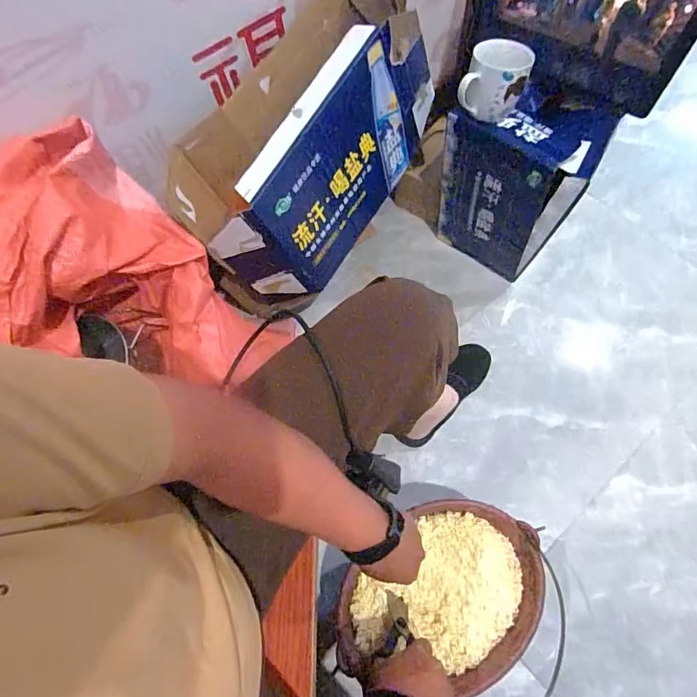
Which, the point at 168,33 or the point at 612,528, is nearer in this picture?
the point at 168,33

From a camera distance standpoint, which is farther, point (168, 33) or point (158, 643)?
point (168, 33)

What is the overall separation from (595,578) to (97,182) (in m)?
0.919

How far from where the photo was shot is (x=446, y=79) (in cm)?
89.6

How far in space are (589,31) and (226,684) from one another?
34.73 inches

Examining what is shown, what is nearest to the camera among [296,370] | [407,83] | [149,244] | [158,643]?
[158,643]

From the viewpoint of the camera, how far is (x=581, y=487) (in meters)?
0.769

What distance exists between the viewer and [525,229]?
0.768m

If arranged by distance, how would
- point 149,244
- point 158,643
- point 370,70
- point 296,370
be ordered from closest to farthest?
point 158,643 → point 296,370 → point 149,244 → point 370,70

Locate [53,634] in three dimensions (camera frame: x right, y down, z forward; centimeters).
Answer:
(-13.0, 12.6, 19.8)

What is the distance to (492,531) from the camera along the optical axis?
0.633 meters

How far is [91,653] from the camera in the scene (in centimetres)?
20.9

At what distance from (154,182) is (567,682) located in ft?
3.210

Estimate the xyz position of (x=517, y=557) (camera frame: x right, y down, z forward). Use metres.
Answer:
(0.241, 0.297, 0.619)

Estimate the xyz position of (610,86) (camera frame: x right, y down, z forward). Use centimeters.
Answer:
(40.0, -39.9, 66.0)

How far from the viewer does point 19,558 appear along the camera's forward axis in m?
0.195

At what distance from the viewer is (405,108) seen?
2.432ft

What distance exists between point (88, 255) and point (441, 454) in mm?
634

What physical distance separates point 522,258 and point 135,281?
671mm

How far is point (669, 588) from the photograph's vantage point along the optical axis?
2.311 ft

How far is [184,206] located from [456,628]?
67.2cm

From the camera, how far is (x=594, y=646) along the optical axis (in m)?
0.668
